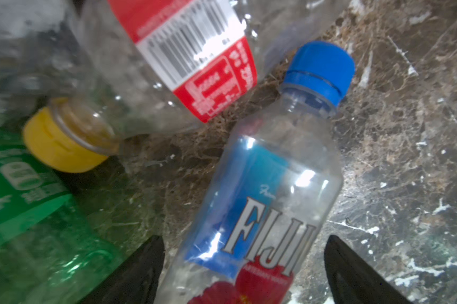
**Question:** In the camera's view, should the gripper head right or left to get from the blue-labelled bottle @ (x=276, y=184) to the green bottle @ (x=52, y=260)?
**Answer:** Left

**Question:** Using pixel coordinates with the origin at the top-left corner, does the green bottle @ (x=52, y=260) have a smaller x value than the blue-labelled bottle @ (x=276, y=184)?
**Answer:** Yes

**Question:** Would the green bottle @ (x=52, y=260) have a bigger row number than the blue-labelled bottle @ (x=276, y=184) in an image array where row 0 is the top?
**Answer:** Yes

